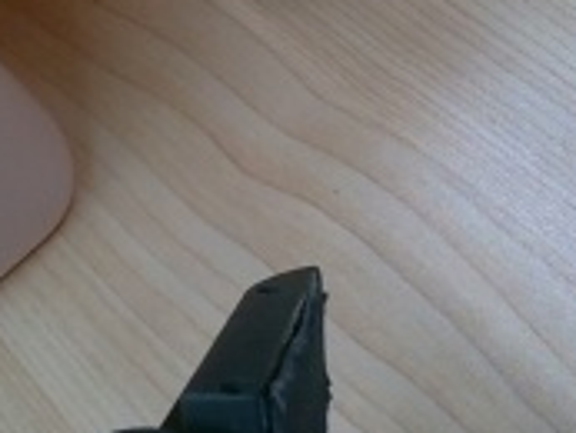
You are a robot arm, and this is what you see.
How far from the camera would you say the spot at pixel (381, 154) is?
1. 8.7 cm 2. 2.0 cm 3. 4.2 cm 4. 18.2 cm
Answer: 4
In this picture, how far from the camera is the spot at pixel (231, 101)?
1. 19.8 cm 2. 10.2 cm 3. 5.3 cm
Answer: 1
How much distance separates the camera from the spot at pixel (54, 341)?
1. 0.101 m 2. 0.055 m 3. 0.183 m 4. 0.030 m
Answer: 3
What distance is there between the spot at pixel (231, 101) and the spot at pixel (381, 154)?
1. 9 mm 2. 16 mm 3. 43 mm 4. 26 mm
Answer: 3
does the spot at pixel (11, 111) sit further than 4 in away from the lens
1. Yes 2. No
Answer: 1
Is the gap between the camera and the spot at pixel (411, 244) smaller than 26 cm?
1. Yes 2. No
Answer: 1
